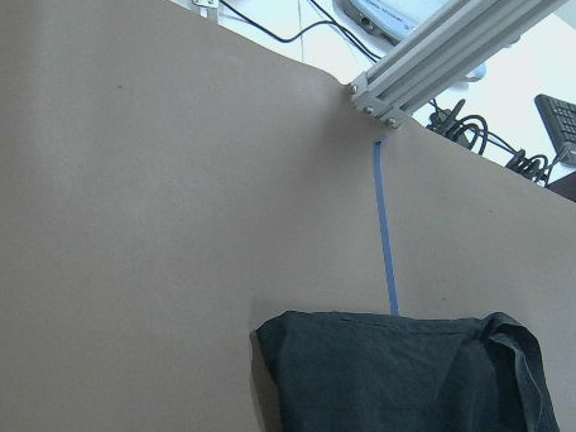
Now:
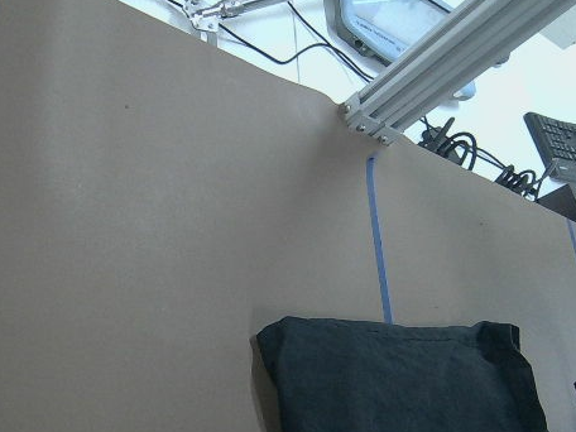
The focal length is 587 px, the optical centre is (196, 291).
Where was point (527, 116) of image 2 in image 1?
[538, 99]
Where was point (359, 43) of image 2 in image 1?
[366, 21]
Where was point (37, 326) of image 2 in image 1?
[22, 323]
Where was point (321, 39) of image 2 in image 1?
[326, 17]
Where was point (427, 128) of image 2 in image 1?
[436, 110]
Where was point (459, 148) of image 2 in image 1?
[468, 132]
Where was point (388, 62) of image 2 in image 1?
[396, 41]
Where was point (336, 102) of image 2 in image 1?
[342, 83]
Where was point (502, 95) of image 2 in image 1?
[512, 76]
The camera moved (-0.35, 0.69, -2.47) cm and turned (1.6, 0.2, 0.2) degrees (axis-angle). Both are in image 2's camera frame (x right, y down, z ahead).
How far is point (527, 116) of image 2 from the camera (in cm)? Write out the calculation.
Match in image 1: (538, 99)
Lens distortion: small
With the camera's turn undone = (538, 99) rotated by (-1.6, -0.2, -0.2) degrees = (532, 116)
Parallax in x = 532 - 527 = 5 px, too small to triangulate
Depth by eye ≈ 115.6 cm
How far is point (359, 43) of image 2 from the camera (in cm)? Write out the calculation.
Match in image 1: (366, 21)
Lens distortion: small
With the camera's turn undone = (366, 21) rotated by (-1.6, -0.2, -0.2) degrees = (361, 40)
Parallax in y = 40 - 43 = -3 px, too small to triangulate
Depth by eye ≈ 90.2 cm
